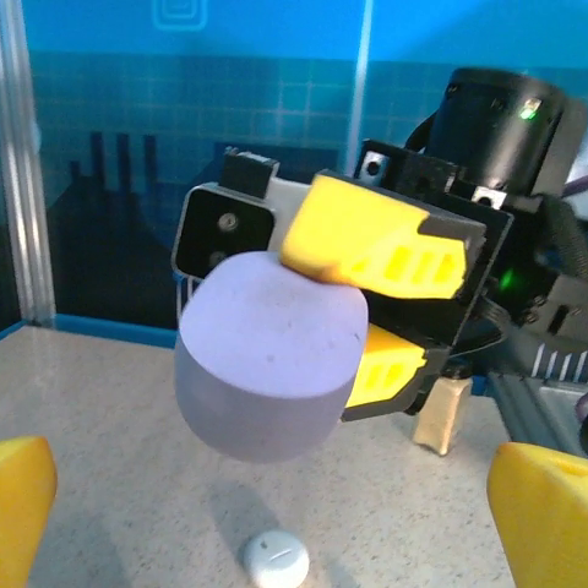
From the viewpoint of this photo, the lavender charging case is 0.094 m away.
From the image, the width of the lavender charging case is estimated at 0.037 m.
